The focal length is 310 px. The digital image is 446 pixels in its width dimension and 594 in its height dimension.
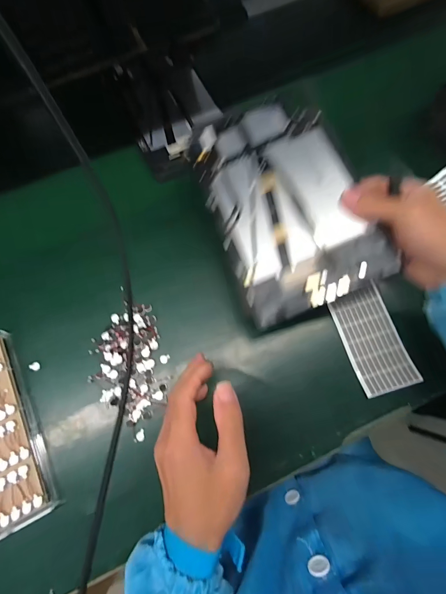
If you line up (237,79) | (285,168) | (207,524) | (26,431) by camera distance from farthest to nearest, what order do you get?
(237,79) > (26,431) > (285,168) > (207,524)

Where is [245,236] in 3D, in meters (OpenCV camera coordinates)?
(0.025, -0.067, 0.328)

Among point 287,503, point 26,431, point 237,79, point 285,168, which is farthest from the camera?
point 237,79

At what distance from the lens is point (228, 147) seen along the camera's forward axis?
0.347 metres

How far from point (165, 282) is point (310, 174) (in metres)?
0.228

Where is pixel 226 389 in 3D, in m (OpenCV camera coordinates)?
(0.003, 0.079, 0.280)

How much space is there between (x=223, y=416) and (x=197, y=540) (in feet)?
0.290

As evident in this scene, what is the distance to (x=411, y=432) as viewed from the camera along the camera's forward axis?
105.8cm

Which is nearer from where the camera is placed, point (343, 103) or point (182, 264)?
point (182, 264)

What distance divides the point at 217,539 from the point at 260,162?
1.147 ft

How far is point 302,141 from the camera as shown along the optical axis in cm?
32.8

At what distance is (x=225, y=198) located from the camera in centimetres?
33.8

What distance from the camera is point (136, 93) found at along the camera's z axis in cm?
49.3

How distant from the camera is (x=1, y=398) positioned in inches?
14.62

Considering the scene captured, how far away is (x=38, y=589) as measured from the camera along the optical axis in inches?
13.78

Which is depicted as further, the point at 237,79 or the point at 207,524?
the point at 237,79

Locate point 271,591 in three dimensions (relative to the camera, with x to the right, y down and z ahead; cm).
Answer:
(4.2, 25.0, 28.9)

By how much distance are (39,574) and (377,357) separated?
0.443 meters

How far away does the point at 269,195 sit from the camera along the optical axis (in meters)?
0.330

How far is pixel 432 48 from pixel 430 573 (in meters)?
0.740

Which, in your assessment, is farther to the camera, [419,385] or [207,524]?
[419,385]

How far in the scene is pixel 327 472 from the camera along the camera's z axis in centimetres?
44.2

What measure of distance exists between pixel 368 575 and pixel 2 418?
392mm
